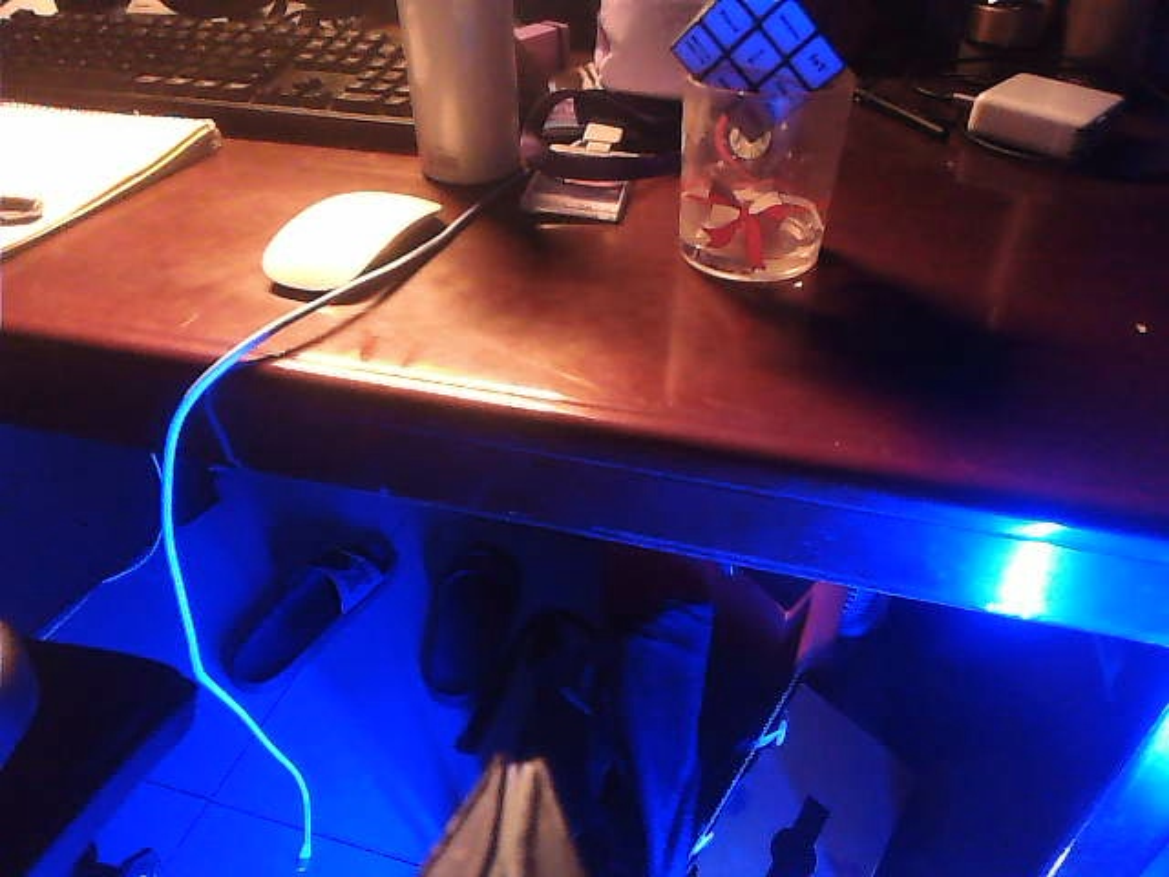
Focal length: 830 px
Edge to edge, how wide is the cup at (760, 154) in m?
0.074 meters
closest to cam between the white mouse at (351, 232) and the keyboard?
the white mouse
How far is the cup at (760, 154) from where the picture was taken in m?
0.385 meters
